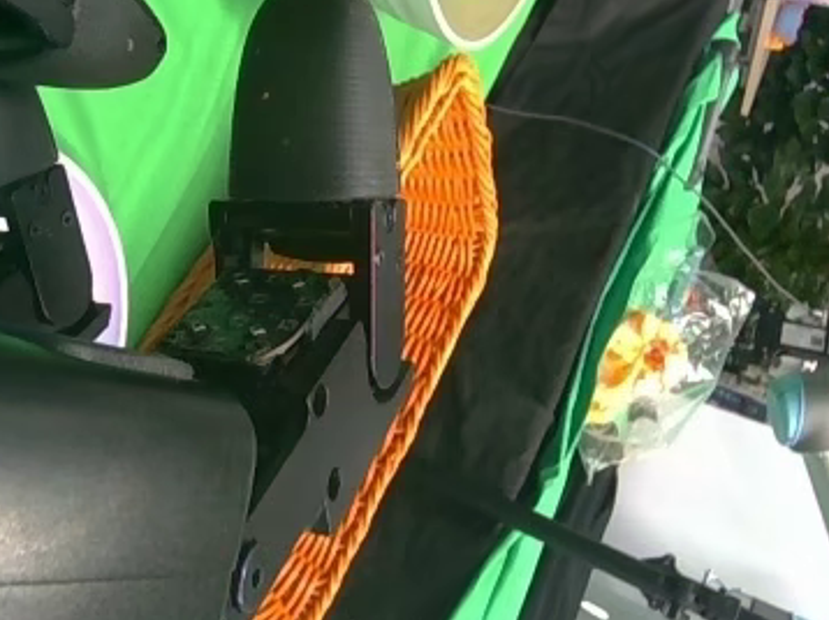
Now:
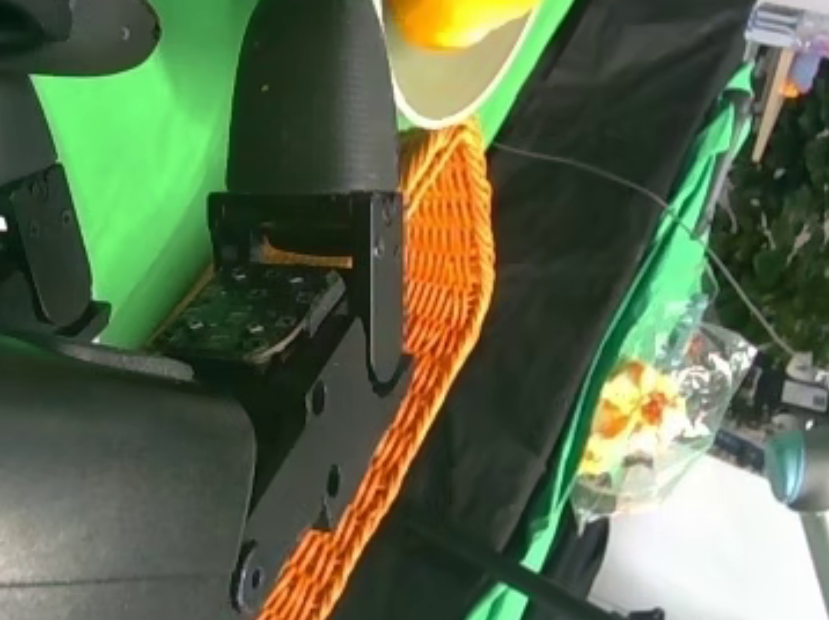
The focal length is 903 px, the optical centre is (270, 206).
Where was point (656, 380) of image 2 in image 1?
[657, 328]
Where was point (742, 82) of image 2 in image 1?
[728, 32]
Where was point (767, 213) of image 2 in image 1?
[758, 168]
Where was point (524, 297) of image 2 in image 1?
[525, 251]
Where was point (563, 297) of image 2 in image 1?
[563, 251]
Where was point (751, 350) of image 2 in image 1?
[749, 295]
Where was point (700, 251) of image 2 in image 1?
[695, 200]
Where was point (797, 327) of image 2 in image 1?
[792, 278]
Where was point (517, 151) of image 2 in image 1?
[509, 111]
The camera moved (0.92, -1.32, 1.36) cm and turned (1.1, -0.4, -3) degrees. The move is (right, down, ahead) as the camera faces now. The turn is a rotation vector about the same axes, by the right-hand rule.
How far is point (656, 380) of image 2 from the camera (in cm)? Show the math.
Same point in image 1: (657, 328)
Lens distortion: small
Without the rotation = (657, 328) rotated by (-1.1, 0.4, 3) degrees = (658, 366)
Disparity in y = 366 - 380 = -14 px
Pixels from centre = 366 - 206 = 160 px
Depth = (focal length * move down - pixels from centre * move ahead) / disparity = (903 * (-1.32) - 160 * 1.36) / (-14) = (-1191.96 - 217.6) / (-14) = -1409.56 / (-14) = 100.7 cm
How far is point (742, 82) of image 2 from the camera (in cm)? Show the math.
Same point in image 1: (728, 32)
Lens distortion: small
Without the rotation = (728, 32) rotated by (-1.1, 0.4, 3) degrees = (742, 74)
Disparity in y = 74 - 82 = -8 px, too small to triangulate
Depth by eye ~ 118.0 cm
